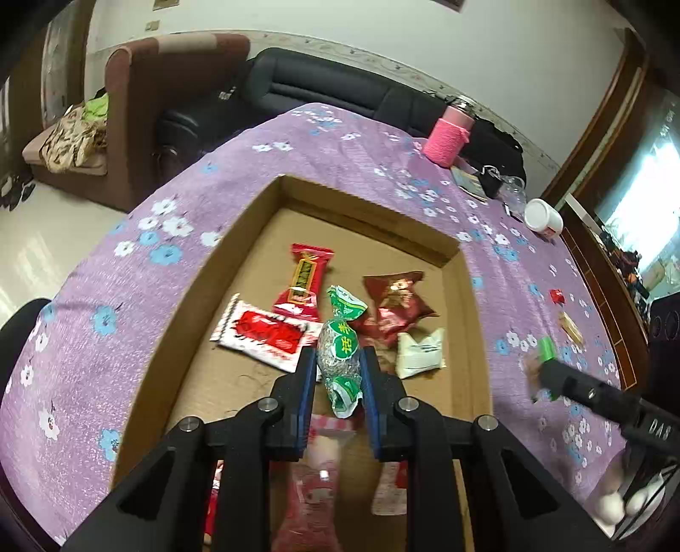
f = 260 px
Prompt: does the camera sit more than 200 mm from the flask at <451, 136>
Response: yes

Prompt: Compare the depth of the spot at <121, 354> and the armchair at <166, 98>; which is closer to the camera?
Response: It's the spot at <121, 354>.

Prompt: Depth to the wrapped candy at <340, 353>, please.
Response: About 116 mm from the camera.

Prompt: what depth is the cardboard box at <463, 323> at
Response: Estimated at 216 mm.

